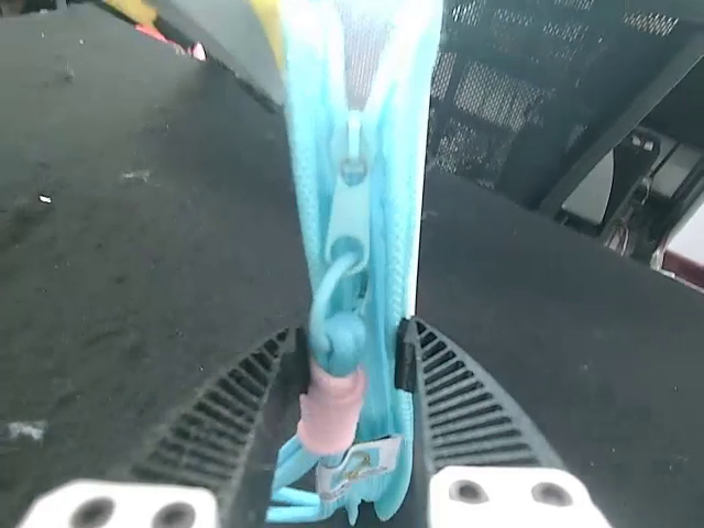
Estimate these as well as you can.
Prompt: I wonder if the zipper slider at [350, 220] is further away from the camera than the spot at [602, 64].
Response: no

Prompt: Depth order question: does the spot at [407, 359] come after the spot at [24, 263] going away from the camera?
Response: no

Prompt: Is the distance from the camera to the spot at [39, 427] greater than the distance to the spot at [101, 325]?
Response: no

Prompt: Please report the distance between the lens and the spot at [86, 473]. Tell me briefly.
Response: Close to 22.2 cm.

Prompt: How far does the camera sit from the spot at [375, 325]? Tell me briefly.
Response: 13.9 cm, roughly.

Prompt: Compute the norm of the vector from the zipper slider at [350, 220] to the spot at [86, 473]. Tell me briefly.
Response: Roughly 18.5 cm.

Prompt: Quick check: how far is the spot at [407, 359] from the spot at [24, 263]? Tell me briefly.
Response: 27.7 cm or so.

